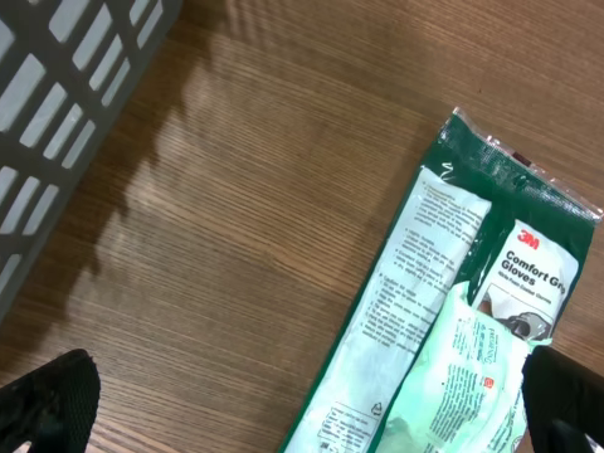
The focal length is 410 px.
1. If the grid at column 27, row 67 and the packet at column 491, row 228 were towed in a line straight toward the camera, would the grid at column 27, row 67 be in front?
yes
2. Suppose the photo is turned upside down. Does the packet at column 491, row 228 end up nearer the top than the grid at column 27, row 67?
yes
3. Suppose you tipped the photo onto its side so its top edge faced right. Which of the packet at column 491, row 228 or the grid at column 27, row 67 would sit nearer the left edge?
the packet
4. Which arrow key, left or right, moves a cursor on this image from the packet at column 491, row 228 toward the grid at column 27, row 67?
left
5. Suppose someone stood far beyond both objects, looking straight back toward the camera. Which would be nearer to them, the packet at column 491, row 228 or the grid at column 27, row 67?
the packet
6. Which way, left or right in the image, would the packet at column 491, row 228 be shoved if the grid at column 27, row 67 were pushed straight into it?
right
